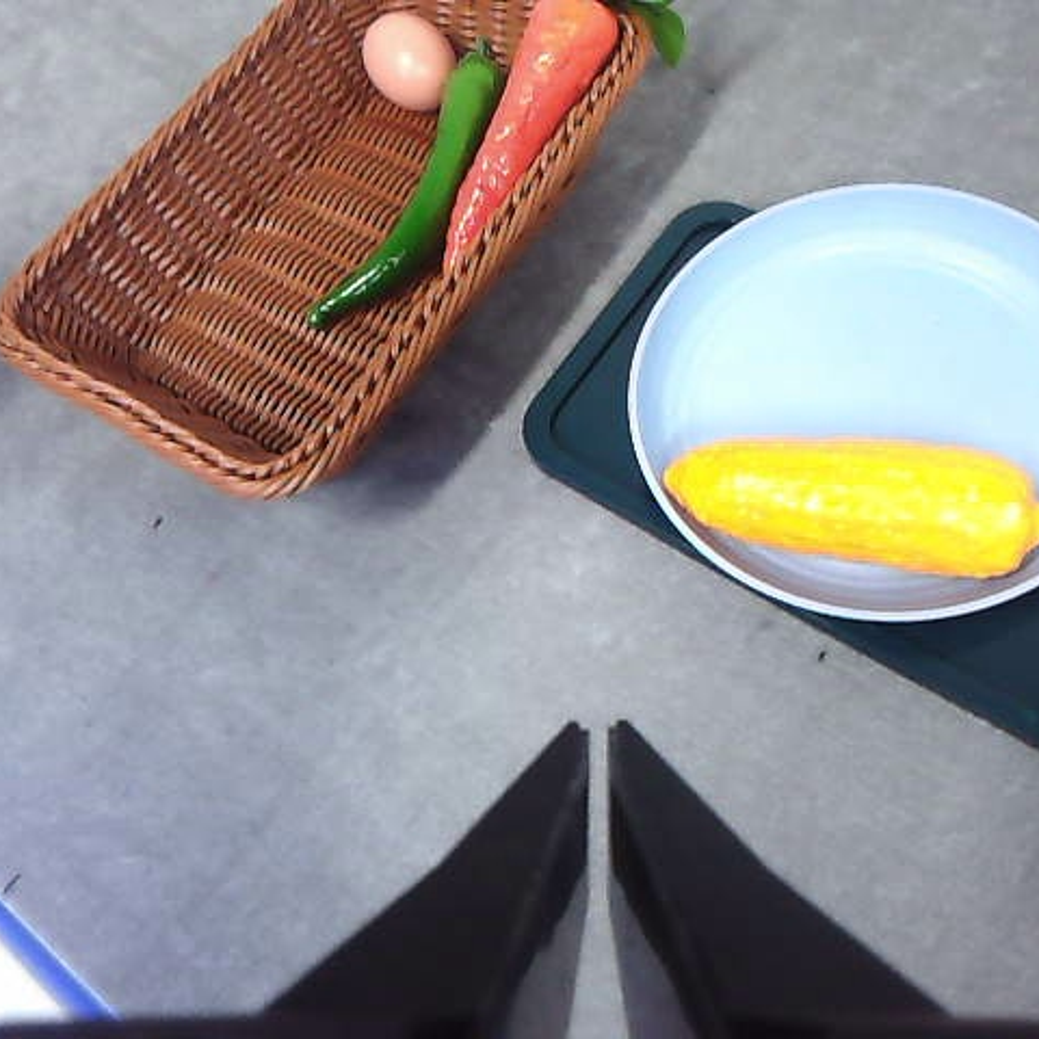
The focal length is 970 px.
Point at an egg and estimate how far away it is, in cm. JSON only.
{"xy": [410, 59], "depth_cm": 49.0}
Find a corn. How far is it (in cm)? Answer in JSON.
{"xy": [901, 503], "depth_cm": 34.5}
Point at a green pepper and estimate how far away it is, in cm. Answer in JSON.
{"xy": [414, 239], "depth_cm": 45.3}
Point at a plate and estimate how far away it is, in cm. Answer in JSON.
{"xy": [910, 312], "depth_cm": 42.4}
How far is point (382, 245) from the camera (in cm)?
45.8
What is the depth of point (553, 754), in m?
0.109
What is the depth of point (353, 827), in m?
0.374
